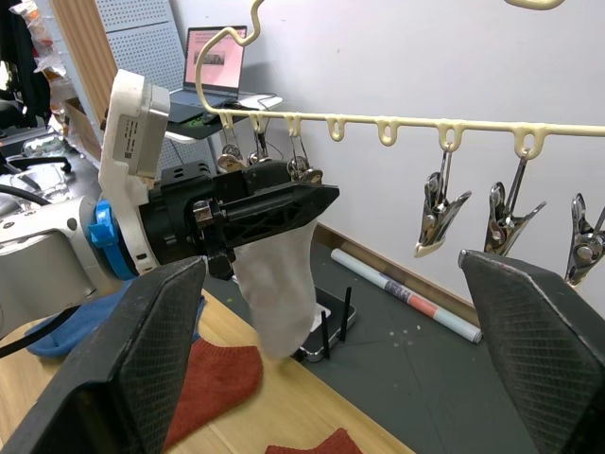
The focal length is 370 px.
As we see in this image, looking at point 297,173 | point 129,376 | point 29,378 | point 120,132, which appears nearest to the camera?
point 129,376

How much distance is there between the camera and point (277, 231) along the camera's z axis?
0.750ft

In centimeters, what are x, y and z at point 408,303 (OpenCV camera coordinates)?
(36.5, 27.5, 127.8)

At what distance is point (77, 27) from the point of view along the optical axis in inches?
17.50

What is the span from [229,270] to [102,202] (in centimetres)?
8.5

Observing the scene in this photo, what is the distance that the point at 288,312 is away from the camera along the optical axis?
13.56 inches

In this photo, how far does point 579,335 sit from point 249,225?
17.8 cm

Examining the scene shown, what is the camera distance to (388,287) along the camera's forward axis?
4.309 ft

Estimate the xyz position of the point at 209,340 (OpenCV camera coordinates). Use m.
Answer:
(-0.112, 0.138, 0.438)

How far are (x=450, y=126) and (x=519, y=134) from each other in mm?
28

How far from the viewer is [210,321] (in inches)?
18.19

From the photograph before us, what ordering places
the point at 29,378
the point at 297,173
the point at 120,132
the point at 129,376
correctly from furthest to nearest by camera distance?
the point at 29,378, the point at 297,173, the point at 120,132, the point at 129,376

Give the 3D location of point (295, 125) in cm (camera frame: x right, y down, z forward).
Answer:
(-0.5, -6.4, 24.0)

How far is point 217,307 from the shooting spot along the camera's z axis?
480 millimetres

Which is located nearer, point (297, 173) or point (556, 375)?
point (556, 375)

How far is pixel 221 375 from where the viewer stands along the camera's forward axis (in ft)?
1.275

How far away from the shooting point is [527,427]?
0.245 feet

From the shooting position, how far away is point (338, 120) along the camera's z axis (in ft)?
0.679

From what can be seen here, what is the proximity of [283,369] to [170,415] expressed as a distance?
1.140 ft

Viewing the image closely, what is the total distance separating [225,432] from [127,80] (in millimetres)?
324

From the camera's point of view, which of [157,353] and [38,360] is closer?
[157,353]

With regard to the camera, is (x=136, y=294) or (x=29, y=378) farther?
(x=29, y=378)

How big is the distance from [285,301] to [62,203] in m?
0.191
